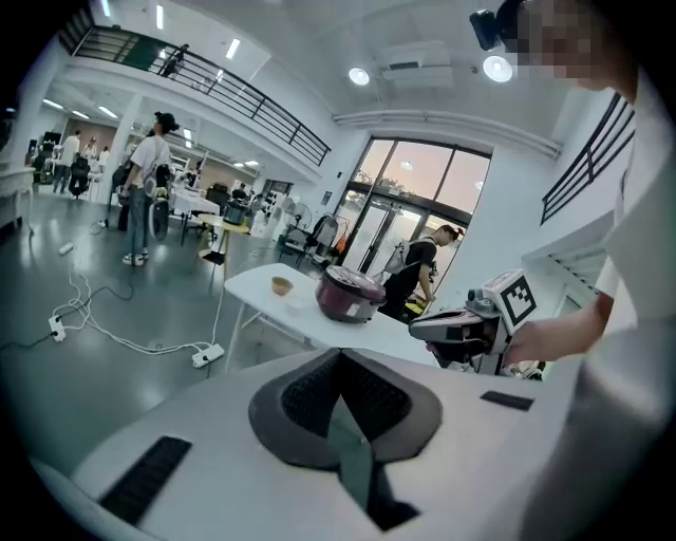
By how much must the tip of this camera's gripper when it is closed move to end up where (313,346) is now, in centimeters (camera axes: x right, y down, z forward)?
(-17.1, 42.1, 82.8)

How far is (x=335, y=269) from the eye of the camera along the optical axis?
760mm

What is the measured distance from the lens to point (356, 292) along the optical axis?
26.42 inches

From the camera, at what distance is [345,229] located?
4.197 metres

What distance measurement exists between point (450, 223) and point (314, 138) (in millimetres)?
4557

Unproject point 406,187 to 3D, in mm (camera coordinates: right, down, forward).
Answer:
(1659, -2057, 3551)

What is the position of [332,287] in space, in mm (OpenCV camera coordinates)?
(-30, 76, 685)

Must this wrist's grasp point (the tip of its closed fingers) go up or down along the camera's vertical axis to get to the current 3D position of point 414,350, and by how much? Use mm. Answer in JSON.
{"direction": "down", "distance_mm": 415}

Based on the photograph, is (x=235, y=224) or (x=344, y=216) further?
(x=344, y=216)

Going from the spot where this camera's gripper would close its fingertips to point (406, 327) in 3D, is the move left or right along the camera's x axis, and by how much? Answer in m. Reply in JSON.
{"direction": "right", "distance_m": 0.495}

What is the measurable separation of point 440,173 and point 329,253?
3516mm

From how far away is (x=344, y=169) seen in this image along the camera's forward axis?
4.246 metres

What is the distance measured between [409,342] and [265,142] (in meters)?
4.939

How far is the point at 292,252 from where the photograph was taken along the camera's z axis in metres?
4.175

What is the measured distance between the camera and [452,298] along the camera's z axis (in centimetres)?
263.7

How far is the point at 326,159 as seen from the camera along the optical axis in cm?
467.9

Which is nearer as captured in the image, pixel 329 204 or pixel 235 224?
pixel 235 224

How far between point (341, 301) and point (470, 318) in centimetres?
52.7

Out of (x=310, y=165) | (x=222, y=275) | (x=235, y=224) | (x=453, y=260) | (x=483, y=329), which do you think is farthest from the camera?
(x=310, y=165)

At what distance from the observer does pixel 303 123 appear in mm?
3651

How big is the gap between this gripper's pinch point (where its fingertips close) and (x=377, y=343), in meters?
0.716

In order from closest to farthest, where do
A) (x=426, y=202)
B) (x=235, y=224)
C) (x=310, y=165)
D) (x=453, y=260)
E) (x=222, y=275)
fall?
(x=235, y=224)
(x=222, y=275)
(x=453, y=260)
(x=426, y=202)
(x=310, y=165)

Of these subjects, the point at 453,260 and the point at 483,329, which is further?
the point at 453,260

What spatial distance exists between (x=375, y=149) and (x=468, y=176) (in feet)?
9.023

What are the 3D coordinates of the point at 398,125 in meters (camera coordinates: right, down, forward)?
(1.626, -3.976, 3.337)

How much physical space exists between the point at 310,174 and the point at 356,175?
4.747 ft

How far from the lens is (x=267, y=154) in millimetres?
3669
